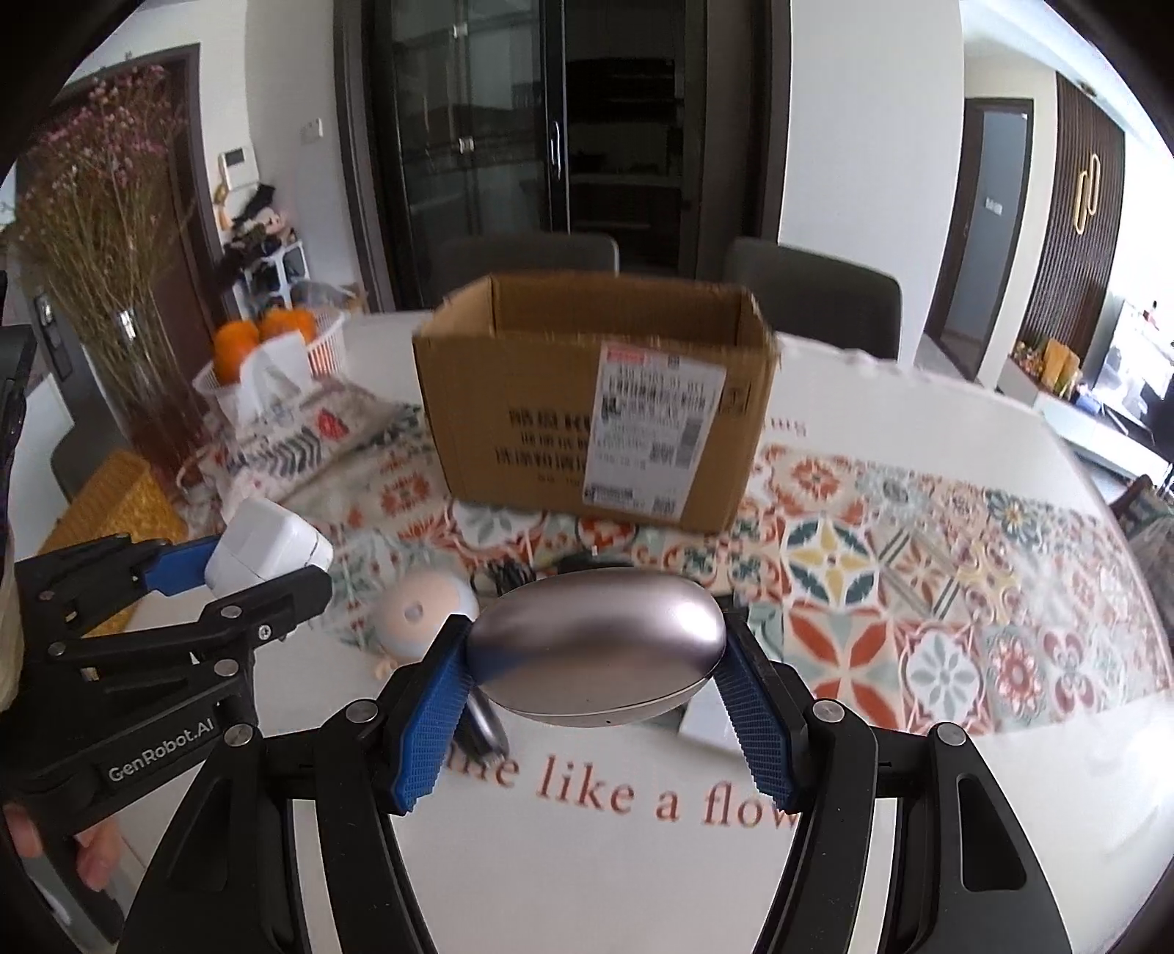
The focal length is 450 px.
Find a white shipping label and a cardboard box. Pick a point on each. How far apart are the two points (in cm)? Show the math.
White shipping label: pixel (654, 412), depth ~ 28.1 cm
Cardboard box: pixel (560, 385), depth ~ 28.1 cm
Gap across the image ~ 6.2 cm
Depth gap = 28.1 - 28.1 = 0.0 cm
Total distance = sqrt(gap across the image**2 + depth gap**2) = sqrt(6.2**2 + 0.0**2) = 6.2 cm
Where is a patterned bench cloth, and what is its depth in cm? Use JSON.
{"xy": [923, 601], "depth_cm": 29.2}
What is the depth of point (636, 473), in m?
0.32
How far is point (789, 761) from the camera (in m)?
0.06
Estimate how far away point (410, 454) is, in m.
0.43
